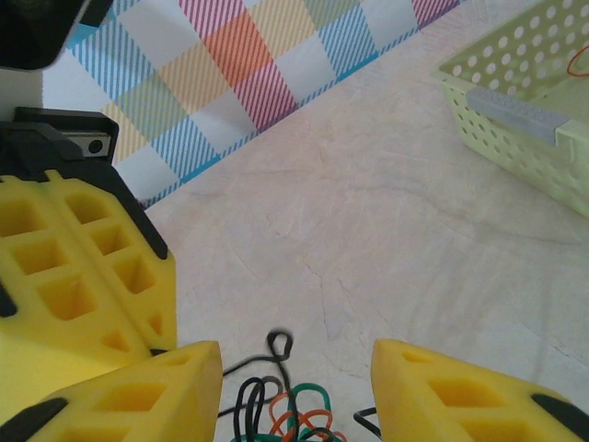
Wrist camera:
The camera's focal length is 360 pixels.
Q: how far away is pixel (x=117, y=120) from the camera in this shot
Tell me briefly.
A: Pixel (x=117, y=120) sits about 0.596 m away.
Q: How much farther from the viewer is pixel (x=271, y=26) than pixel (x=358, y=378)? Tell me briefly.
A: Pixel (x=271, y=26) is farther by 0.348 m.
Q: In this picture, how far from the camera is the pale table at pixel (x=386, y=212)? Tell me briefly.
A: Close to 0.335 m.
Q: Would you say pixel (x=560, y=32) sits under 0.2 m away from the camera?
A: No.
